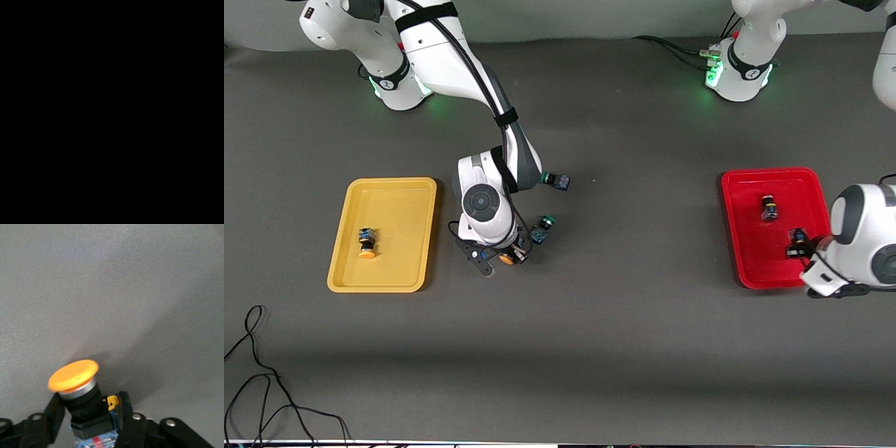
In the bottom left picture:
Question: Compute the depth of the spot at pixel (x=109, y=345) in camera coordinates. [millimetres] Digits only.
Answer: 157

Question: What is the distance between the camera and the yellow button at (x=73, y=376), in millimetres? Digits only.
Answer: 132

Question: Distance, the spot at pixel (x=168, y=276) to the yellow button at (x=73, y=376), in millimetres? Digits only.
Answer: 107

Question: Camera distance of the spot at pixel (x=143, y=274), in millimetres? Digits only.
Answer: 151

